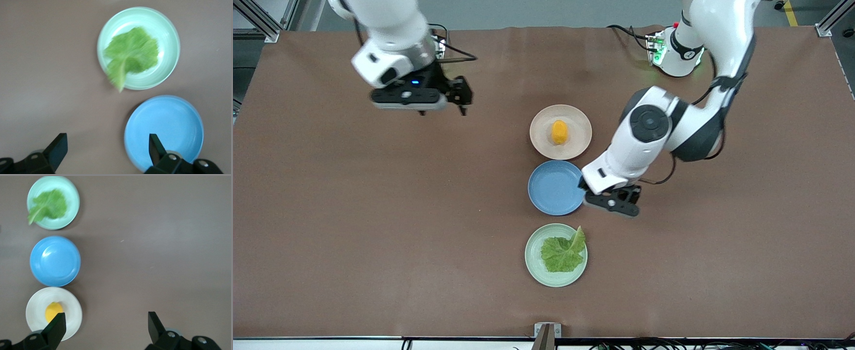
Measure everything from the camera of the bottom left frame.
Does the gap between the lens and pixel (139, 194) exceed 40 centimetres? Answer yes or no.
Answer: Yes
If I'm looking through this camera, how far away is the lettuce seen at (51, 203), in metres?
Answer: 0.511 metres from the camera.
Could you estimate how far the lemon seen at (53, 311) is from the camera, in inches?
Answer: That's 20.8 inches.
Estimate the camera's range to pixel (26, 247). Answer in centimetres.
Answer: 56.4 centimetres or so.
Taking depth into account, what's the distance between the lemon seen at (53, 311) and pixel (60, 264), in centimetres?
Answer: Approximately 18.0 centimetres.
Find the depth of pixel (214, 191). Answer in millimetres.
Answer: 534 millimetres from the camera.
